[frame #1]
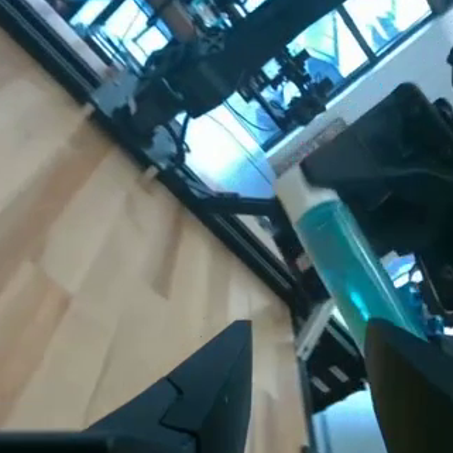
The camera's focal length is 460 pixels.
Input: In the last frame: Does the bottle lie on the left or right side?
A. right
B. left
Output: A
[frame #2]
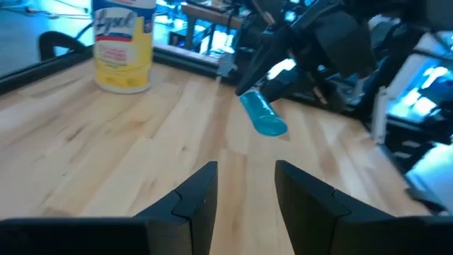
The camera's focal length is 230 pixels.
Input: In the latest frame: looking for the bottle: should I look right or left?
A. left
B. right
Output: A
